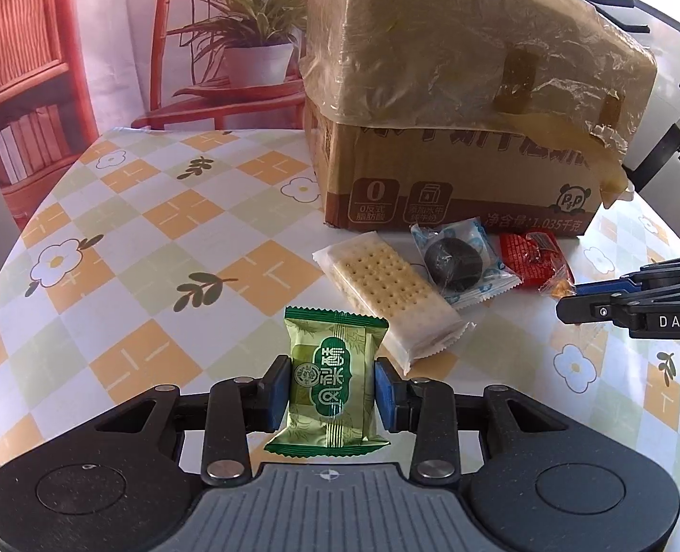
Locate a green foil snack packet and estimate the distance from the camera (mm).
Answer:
[330, 377], 134 mm

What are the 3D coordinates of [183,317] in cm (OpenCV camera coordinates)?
(-10.2, 2.7, 21.7)

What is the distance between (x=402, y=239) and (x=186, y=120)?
50.6cm

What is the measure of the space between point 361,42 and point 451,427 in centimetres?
20.3

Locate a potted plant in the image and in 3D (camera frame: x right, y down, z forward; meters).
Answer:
(246, 53), at (-0.166, -0.406, 0.543)

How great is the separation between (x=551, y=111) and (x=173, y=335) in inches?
12.30

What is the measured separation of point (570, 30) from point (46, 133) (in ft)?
2.194

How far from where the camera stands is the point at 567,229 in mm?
318

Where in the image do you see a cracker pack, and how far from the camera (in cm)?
(387, 291), 22.4 cm

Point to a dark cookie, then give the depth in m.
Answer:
(459, 263), 0.243 m

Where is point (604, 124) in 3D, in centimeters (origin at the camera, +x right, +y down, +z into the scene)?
(22.9, -13.1, 22.5)

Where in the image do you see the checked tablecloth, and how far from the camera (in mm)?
[146,253], 250 mm

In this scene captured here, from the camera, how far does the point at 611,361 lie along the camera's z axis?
224 mm

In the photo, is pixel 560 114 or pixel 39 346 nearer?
pixel 39 346

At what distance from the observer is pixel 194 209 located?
0.292 metres

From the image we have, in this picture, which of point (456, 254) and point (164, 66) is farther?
point (164, 66)

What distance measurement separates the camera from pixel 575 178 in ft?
0.882

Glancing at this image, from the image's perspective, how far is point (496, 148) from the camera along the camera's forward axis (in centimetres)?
24.2

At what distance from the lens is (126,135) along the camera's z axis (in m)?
0.401

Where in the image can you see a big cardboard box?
(456,168)

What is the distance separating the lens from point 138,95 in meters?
0.478

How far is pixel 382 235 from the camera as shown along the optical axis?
0.293 m
